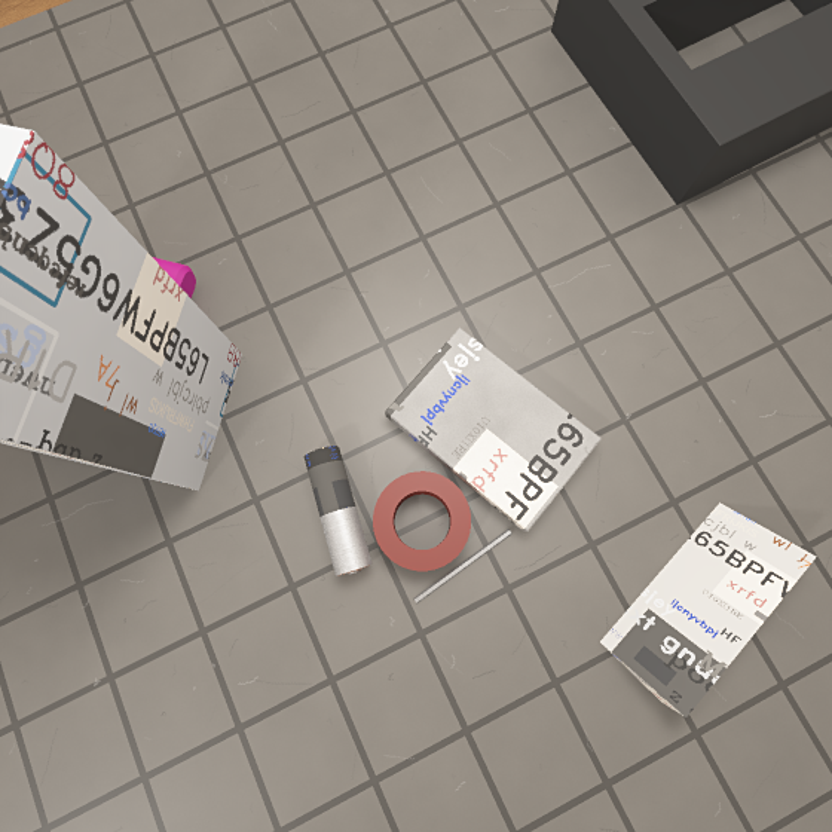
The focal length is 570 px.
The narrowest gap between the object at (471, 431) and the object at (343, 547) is 33 millimeters.
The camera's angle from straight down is 13°.
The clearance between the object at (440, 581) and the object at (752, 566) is 74 millimeters.
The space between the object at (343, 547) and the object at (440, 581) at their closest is 30 millimeters.
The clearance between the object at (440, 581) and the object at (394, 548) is 5 millimeters.
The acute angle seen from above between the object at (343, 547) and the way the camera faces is 14°.
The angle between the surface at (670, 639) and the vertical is 55°.
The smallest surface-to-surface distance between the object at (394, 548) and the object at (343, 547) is 6 millimeters.
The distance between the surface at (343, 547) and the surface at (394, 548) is 27 millimeters.
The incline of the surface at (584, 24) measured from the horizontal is 90°.
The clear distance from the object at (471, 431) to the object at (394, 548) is 7 millimeters.
